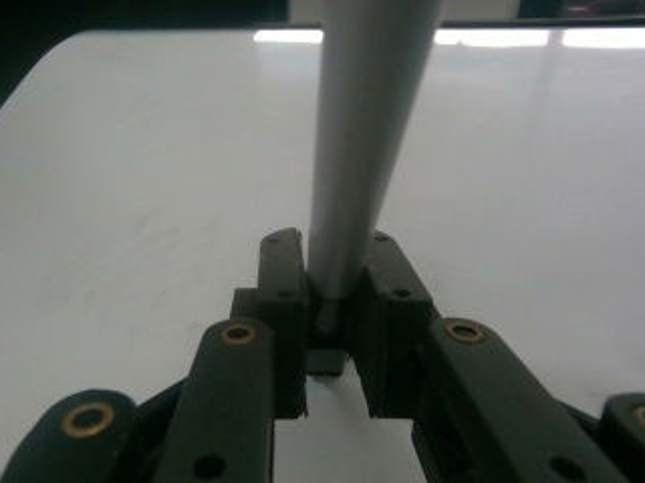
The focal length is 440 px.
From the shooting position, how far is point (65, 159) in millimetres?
218

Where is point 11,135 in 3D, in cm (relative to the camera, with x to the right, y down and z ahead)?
(-18.4, -6.3, 24.3)

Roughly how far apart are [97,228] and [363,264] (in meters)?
0.148

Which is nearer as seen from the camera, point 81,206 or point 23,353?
point 23,353

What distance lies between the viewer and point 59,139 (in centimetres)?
23.0

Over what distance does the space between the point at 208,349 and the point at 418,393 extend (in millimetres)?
38

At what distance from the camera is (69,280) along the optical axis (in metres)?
0.171

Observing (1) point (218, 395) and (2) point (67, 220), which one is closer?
(1) point (218, 395)

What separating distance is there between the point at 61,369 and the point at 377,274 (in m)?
0.128

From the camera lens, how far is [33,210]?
199 mm

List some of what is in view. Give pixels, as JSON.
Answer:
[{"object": "slim grey tapered marker", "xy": [363, 129]}]

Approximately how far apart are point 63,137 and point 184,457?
23.8 cm

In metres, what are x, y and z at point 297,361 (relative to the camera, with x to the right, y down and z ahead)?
(-0.005, 0.021, 0.078)

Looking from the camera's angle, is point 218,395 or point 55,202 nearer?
point 218,395

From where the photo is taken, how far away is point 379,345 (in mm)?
79

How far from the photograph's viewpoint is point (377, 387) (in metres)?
0.080

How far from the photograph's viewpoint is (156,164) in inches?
8.07

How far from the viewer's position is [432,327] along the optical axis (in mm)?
74
